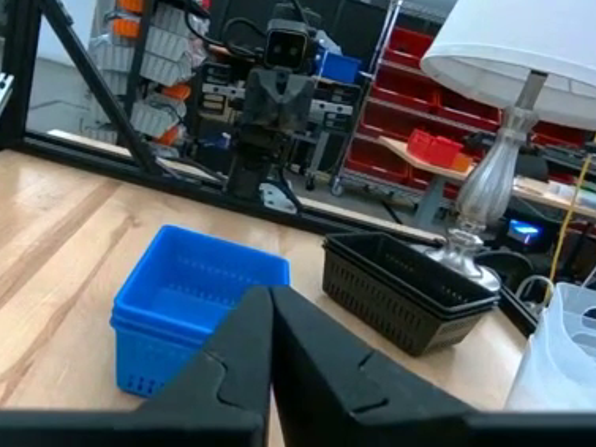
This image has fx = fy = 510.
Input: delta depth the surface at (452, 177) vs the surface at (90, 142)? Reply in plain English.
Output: The surface at (452, 177) sits 172.0 centimetres further back.
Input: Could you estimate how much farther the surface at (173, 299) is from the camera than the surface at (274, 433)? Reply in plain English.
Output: I'd say 8.7 centimetres.
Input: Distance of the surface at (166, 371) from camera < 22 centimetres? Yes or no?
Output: No
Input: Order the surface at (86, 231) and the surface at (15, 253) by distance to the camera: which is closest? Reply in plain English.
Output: The surface at (15, 253), by the look of it.
